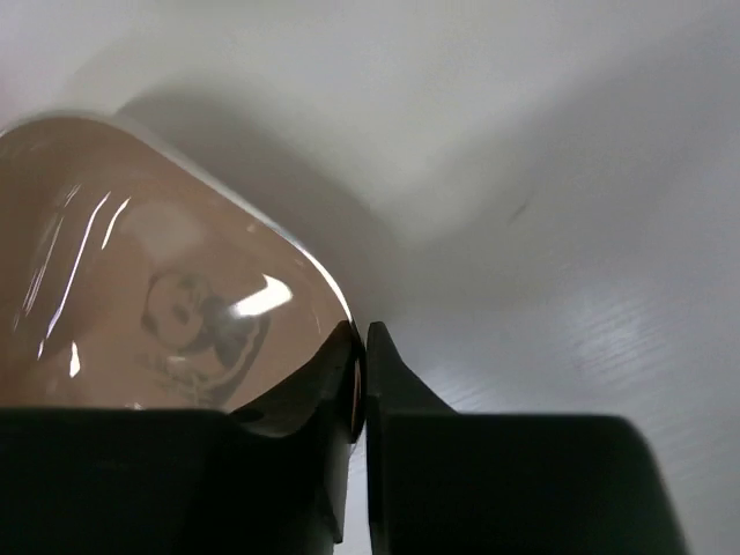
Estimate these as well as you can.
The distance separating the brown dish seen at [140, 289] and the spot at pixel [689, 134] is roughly 7.8 inches.
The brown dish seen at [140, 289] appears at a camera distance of 6.9 inches.
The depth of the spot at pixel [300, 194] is 6.3 inches.
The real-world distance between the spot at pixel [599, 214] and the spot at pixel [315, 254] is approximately 3.8 inches.
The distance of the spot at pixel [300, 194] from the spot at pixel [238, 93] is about 1.6 inches.
